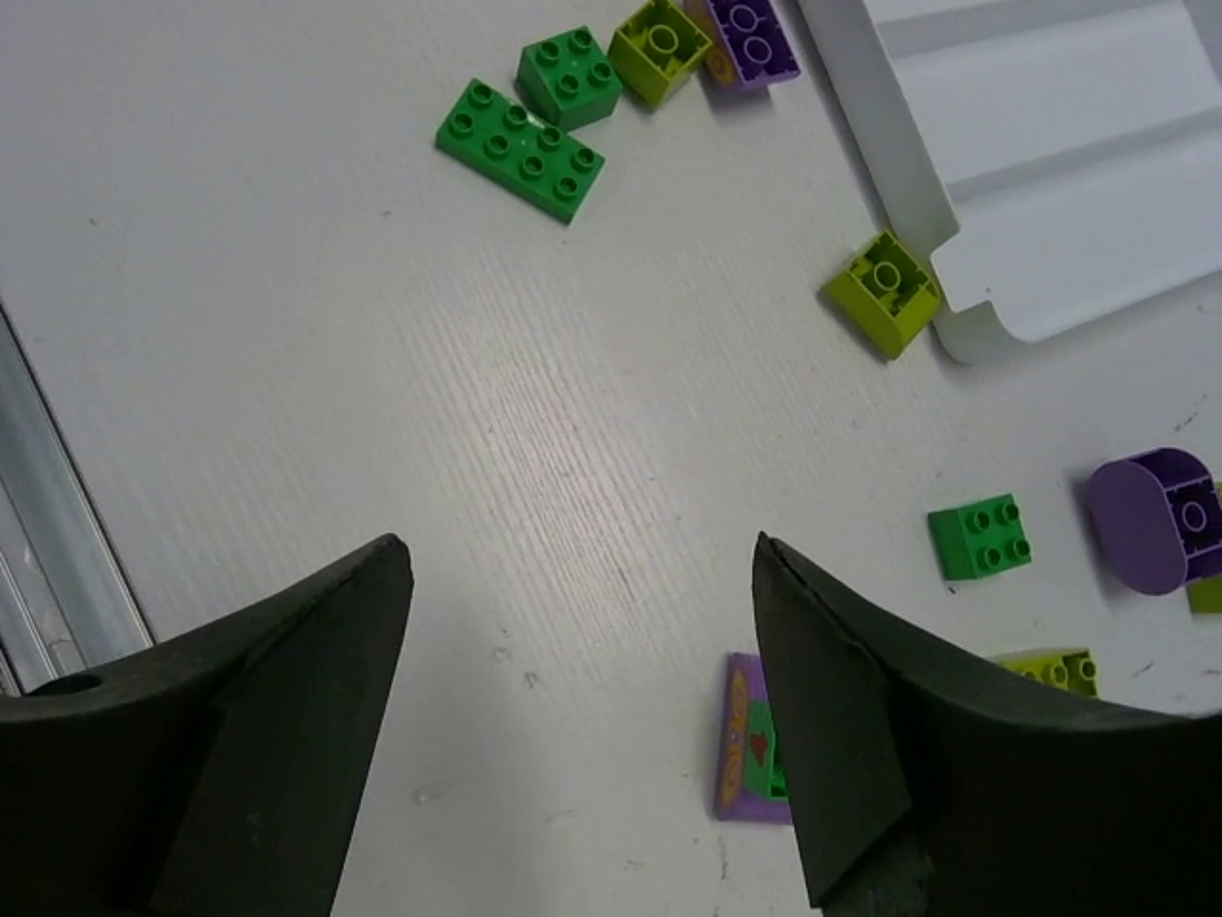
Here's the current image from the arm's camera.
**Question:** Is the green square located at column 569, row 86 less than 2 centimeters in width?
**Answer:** no

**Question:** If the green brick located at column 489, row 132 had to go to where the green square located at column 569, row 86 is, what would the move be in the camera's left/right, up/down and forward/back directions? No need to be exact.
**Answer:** 3 centimeters to the right, 2 centimeters up, 0 centimeters forward

